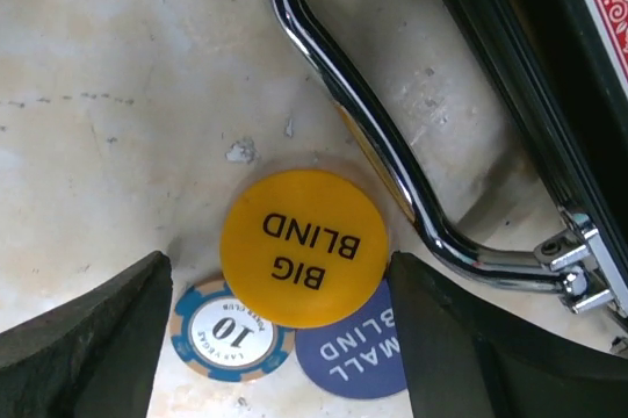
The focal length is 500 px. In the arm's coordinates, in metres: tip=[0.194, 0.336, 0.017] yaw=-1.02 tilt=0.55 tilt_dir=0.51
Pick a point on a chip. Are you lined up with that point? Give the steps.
Chip: at (232, 345)
Going straight down, the gripper lands at: (282, 260)
Offset right in the picture ≈ -0.016 m
Offset up in the picture ≈ -0.032 m
Picture right, in the arm's axes = (cos(yaw), sin(yaw)) = (cos(-1.02), sin(-1.02)) = (0.523, -0.852)
Picture up, in the arm's axes = (-sin(yaw), cos(yaw)) = (0.852, 0.523)
Move = offset right × picture right + offset up × picture up = -0.016 × (0.523, -0.852) + (-0.032) × (0.852, 0.523) = (-0.036, -0.003) m
Goal = tip + move = (0.194, 0.336) + (-0.036, -0.003) = (0.158, 0.333) m
Length of the move = √((-0.036)² + (-0.003)²) = 0.036 m
Lined up (within 0.02 m)? 0.036 ≥ 0.02, so no
